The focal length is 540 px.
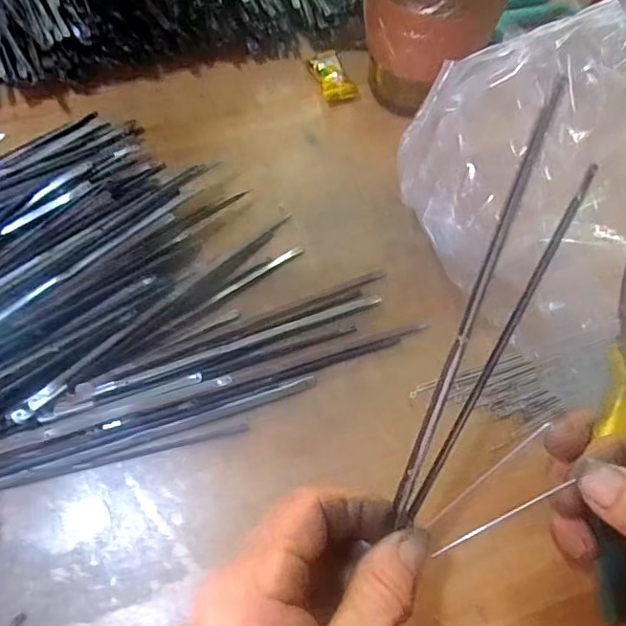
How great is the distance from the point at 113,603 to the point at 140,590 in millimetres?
13

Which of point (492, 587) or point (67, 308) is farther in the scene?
point (67, 308)

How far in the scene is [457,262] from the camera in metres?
0.286

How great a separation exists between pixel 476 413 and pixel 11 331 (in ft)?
0.806

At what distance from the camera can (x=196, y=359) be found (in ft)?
0.950

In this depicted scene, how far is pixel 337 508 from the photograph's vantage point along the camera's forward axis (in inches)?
7.79

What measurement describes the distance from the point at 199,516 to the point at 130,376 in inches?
3.14

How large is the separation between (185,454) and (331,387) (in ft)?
0.274

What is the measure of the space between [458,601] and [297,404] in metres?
0.120

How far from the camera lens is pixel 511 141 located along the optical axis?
290 mm

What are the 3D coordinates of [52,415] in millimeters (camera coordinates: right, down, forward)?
(-130, 51, 268)

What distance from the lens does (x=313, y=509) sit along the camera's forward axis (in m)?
0.191

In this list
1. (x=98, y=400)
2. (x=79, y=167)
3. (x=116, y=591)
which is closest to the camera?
(x=116, y=591)

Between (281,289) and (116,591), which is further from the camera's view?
(281,289)

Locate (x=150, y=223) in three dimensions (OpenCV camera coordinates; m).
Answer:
(-0.094, -0.052, 0.311)

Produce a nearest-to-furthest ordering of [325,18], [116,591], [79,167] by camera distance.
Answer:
1. [116,591]
2. [79,167]
3. [325,18]

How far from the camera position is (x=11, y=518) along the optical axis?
0.846 ft

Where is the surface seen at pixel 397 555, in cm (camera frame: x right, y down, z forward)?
(3.1, 8.7, 19.4)

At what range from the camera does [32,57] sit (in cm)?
36.6

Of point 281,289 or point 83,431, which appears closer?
point 83,431

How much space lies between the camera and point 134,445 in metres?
0.273

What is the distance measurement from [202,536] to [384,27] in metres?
0.303

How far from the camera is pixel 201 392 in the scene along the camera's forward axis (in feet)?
0.921
